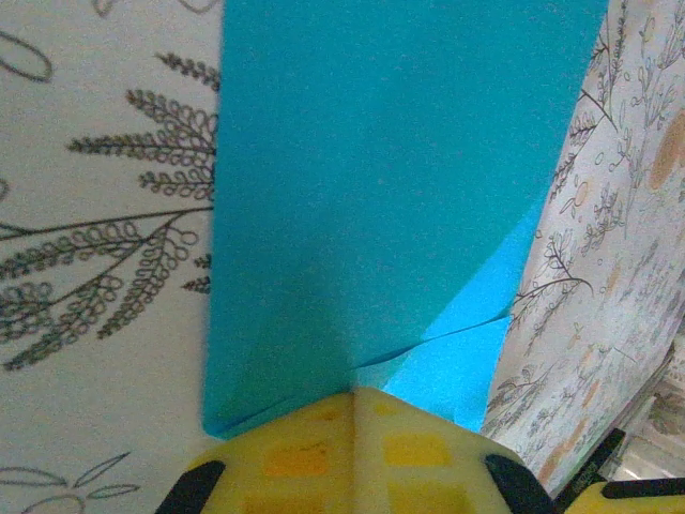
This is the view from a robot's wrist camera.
sensor-to-pixel x=288, y=352 distance:
7.5 centimetres
viewer distance to pixel x=583, y=70:
11.2 centimetres
depth difference (pixel x=345, y=210 farther than pixel x=75, y=341):
2.1 centimetres
depth order pixel x=203, y=469 vs pixel x=660, y=469 - farther:
pixel x=660, y=469
